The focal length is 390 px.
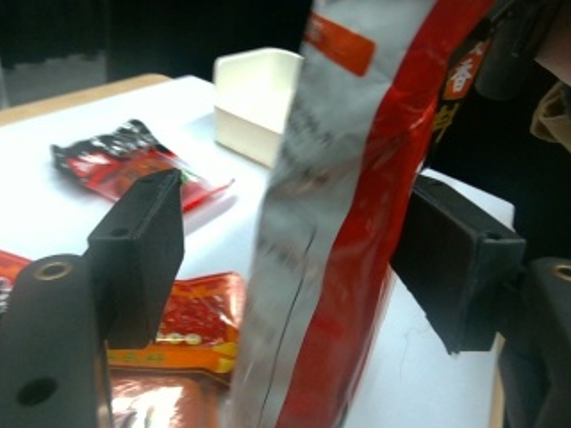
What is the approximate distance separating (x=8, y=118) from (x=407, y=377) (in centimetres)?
49.7

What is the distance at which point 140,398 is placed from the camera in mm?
191

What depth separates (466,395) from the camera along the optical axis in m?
0.259

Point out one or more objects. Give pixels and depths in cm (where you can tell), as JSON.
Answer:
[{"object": "white tray", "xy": [254, 98], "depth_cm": 46.6}, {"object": "bag", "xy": [339, 179]}]

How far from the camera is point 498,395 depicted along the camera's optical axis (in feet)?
0.866

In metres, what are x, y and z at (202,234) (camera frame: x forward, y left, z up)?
(0.328, 0.071, -0.017)

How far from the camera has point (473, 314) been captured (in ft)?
0.259

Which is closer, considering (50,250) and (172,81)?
(50,250)

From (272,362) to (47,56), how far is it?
262.0cm

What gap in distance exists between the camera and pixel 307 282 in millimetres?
77

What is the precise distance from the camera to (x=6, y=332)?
57 mm

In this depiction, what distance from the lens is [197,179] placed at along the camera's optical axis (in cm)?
35.9

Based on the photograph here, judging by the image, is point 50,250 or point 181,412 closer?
point 181,412

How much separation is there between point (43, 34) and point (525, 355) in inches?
103.21

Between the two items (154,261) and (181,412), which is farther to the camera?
(181,412)

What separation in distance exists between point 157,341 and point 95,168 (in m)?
0.196

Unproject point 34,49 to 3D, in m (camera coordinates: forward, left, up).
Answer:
(2.036, 1.379, 0.909)

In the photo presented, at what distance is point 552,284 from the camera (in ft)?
0.220
